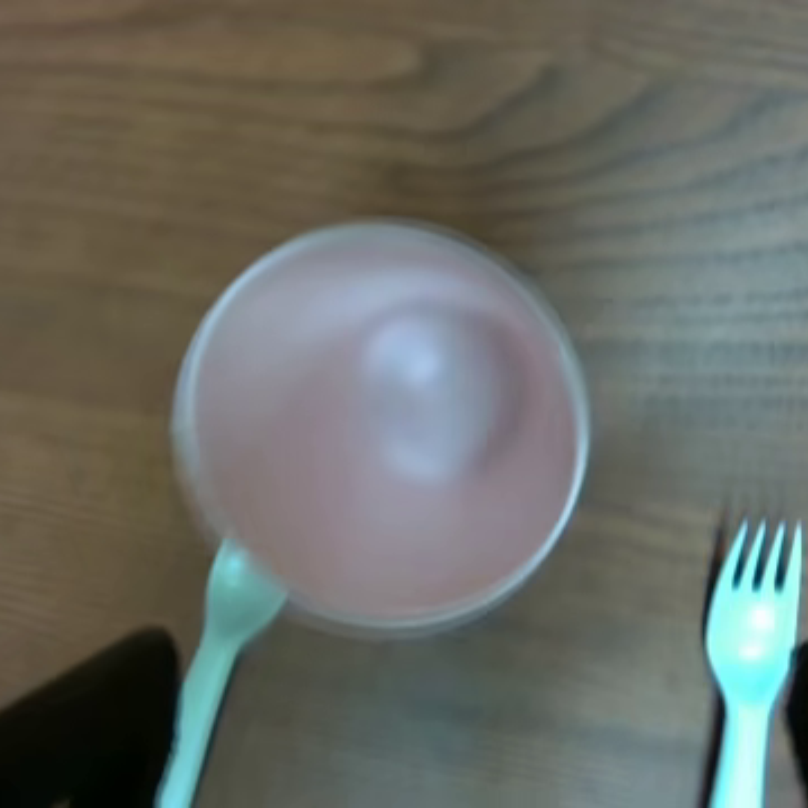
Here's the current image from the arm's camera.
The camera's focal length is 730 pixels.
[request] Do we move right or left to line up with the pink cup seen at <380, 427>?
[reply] Left.
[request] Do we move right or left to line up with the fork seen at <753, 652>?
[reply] Right.
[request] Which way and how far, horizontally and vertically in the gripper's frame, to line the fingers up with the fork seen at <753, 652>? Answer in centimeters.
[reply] 7.7cm right; 8.4cm down.
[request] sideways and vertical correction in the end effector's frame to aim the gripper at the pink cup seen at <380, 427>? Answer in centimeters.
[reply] 3.0cm left; 2.4cm down.
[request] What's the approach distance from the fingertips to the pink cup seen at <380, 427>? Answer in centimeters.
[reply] 11.2cm.
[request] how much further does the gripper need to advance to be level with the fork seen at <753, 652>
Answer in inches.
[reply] 3.4in.
